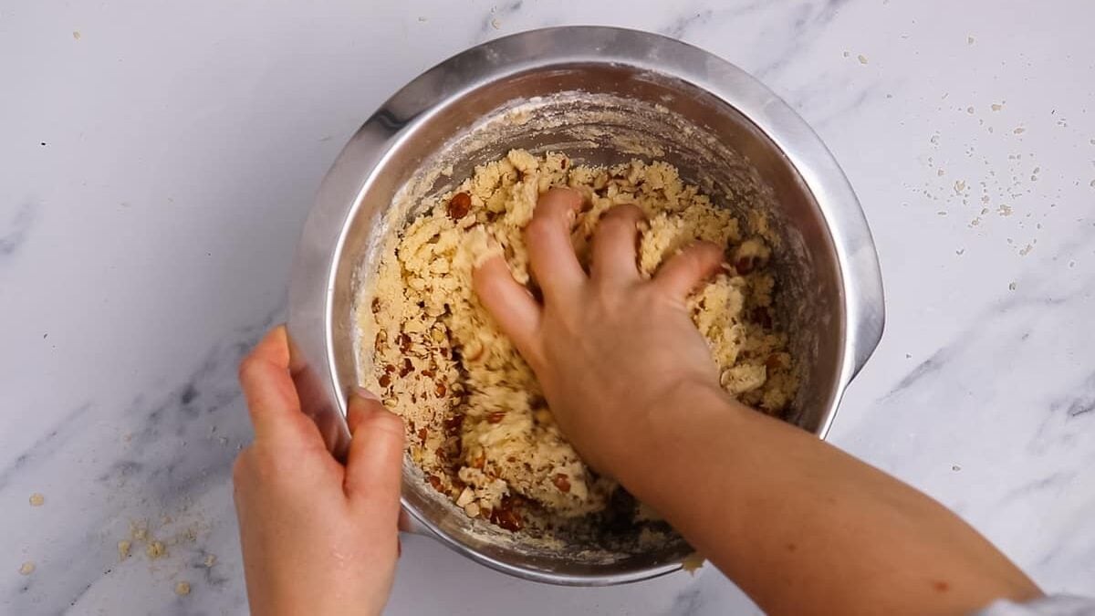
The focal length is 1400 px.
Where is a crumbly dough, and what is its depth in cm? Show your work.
Position in the image: (486, 370)
Opposite edges: (381, 397), (766, 233)
Size in pixels = √((766 - 381)² + (397 - 233)²) = 418 px
Actual size ≈ 18.5 cm
Distance from the camera = focal length · actual size / size in pixels = 1400 · 18.5 / 418 = 62.0 cm
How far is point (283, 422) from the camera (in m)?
0.527
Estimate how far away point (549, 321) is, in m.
0.617
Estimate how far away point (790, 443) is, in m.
0.518
